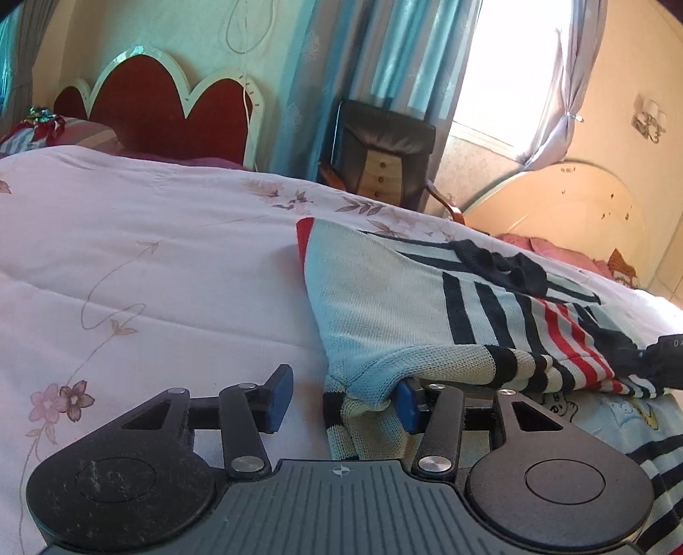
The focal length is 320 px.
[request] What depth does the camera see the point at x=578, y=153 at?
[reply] Roughly 145cm from the viewpoint.
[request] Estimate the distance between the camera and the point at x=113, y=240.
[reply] Roughly 22cm.
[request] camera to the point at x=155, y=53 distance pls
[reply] About 109cm.
